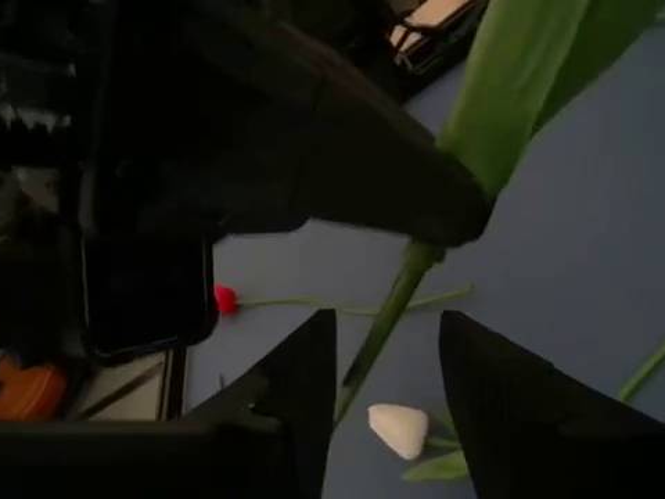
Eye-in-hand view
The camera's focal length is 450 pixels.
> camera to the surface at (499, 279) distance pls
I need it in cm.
Approx. 33.3 cm
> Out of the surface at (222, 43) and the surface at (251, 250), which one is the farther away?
The surface at (251, 250)
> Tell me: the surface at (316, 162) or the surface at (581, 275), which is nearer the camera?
The surface at (316, 162)
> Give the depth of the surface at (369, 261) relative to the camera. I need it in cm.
Approx. 43.4 cm
